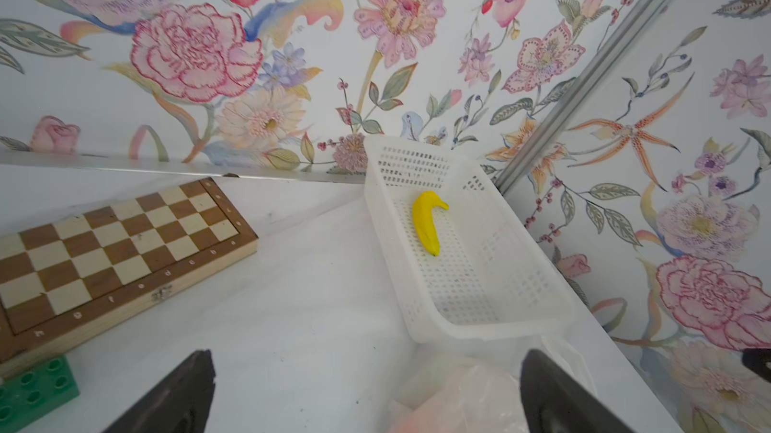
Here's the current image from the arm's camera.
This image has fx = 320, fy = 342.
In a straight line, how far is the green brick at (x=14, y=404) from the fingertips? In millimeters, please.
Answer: 326 mm
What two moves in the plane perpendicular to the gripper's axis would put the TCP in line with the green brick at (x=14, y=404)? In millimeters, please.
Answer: left: 268 mm / down: 162 mm
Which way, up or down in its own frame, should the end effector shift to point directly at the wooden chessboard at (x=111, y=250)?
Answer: down
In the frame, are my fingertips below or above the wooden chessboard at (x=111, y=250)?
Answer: below
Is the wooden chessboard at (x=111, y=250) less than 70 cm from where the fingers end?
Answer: yes
